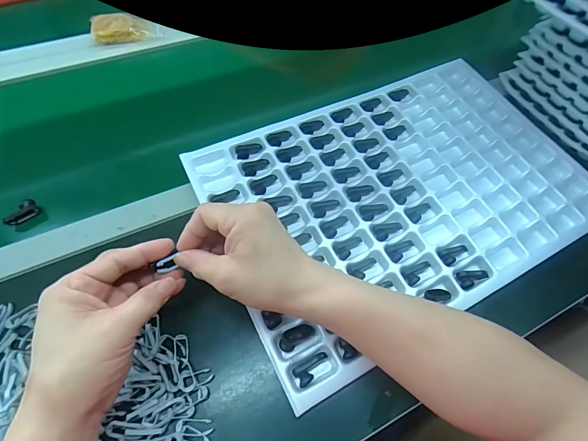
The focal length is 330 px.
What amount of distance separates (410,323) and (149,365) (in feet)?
0.795

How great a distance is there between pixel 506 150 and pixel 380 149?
0.585ft

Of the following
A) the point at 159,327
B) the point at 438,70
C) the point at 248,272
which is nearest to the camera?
the point at 248,272

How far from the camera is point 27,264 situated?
0.391 metres

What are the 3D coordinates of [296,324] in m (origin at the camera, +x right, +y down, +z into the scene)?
(0.004, 0.104, 0.331)

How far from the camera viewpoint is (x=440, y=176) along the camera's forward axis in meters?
0.434

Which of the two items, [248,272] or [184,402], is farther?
[184,402]

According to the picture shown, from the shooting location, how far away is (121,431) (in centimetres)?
30.2

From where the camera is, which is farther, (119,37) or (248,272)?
(119,37)

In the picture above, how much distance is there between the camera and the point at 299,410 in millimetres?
297

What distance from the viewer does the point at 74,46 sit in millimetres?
573

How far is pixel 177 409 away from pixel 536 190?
1.595 feet

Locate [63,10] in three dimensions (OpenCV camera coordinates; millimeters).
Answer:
(-411, -377, 634)

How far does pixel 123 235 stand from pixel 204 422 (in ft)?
0.739

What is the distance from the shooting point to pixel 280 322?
343mm

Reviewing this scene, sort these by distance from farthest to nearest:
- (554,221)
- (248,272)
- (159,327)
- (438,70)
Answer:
(438,70) > (554,221) > (159,327) > (248,272)

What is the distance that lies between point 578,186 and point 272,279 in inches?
16.98

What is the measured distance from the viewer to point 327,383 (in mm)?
309

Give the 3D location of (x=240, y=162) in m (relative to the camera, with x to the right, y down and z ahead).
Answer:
(-0.067, -0.074, 0.433)

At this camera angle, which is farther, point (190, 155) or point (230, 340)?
point (190, 155)

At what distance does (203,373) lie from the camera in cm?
32.6

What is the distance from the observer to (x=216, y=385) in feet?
1.055

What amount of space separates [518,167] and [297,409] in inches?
16.16
